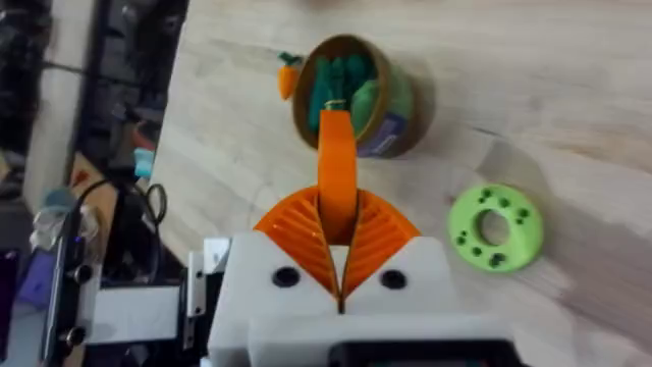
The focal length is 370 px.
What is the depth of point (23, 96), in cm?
239.7
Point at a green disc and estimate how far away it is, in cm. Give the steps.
Location: (503, 258)
Edges: (448, 228), (542, 228)
Size in the image = 542 − 448 = 94 px
Physical size ≈ 8.8 cm
Distance = focal length × physical size ÷ size in the image = 370 × 8.8 ÷ 94 = 34.6 cm
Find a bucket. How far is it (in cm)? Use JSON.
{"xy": [381, 136], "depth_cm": 41.7}
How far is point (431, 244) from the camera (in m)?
0.141
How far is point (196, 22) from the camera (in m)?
0.867
